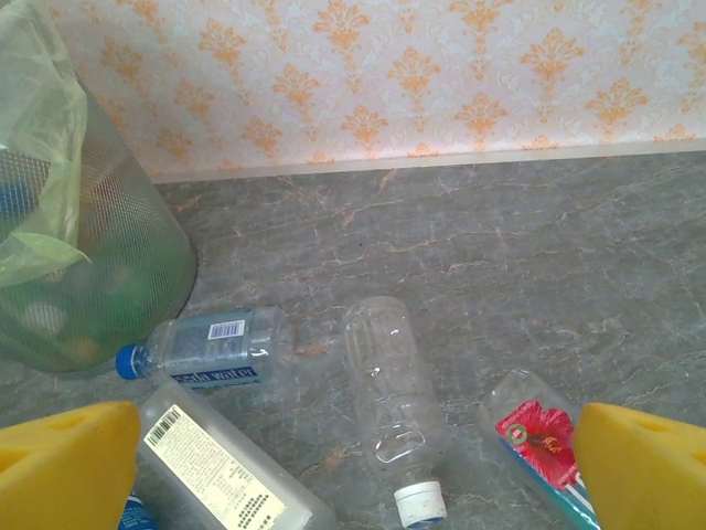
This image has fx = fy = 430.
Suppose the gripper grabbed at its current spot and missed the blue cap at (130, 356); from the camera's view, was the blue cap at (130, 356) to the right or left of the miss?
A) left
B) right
A)
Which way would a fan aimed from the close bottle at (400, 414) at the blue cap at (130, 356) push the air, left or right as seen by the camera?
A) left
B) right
A)
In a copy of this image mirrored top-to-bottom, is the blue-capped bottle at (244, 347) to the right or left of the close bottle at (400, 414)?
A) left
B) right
A)
